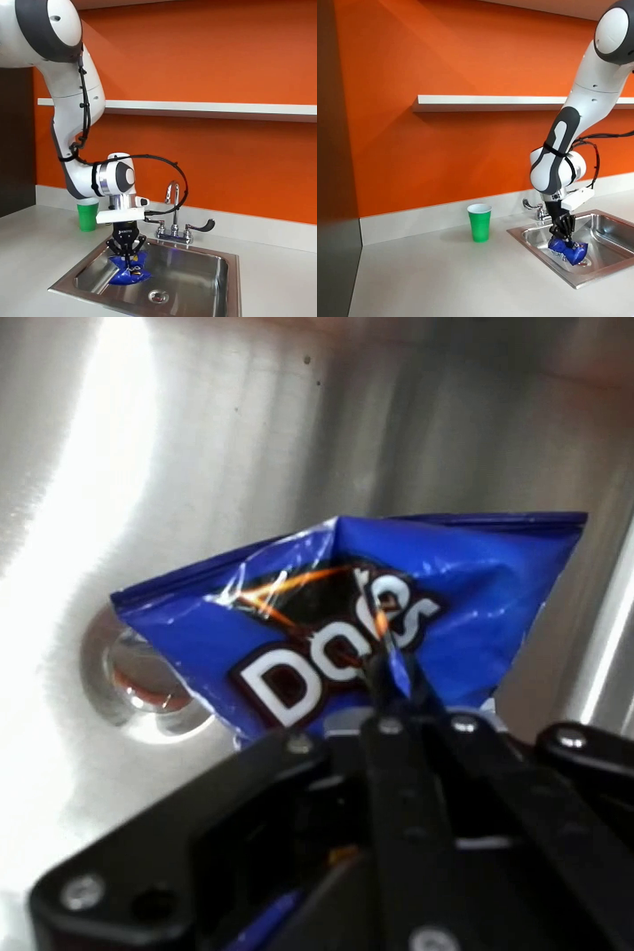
**Estimate the distance from the camera to the drain at (146,693). (in mm)**
283 mm

**Estimate the distance from the camera to the Dorito pack at (324,621). (in mm)**
161 mm

**Estimate the distance from the camera to the point at (522,918). (in mm)**
83 mm

**Estimate the distance from the camera to the point at (245,900). (in mm)**
106 mm

**Estimate the distance from the camera to the point at (441,585). (in mm)**
158 mm

